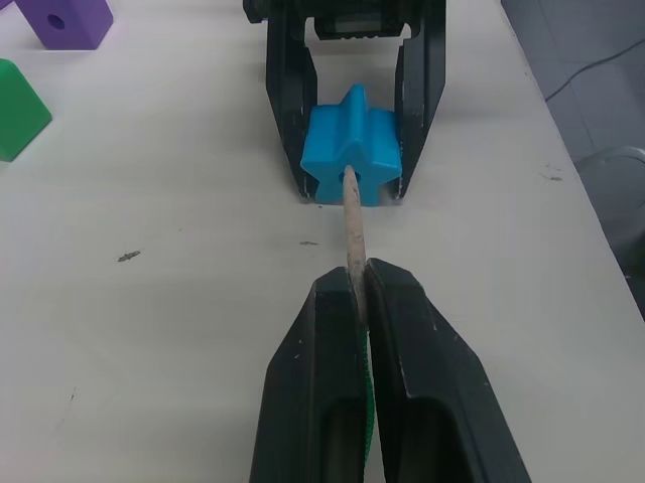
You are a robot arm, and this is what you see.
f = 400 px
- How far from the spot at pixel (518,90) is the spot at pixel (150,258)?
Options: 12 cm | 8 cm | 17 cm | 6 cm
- 17 cm
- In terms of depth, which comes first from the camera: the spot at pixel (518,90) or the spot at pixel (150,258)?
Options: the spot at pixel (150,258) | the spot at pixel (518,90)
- the spot at pixel (150,258)
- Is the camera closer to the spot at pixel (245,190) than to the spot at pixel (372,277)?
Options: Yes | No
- No
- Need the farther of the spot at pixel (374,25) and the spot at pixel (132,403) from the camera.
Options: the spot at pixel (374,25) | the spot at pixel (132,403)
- the spot at pixel (374,25)
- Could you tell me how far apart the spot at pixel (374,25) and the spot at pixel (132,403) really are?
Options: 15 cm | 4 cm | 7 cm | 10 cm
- 15 cm
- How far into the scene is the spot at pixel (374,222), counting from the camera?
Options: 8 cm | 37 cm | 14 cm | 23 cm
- 14 cm
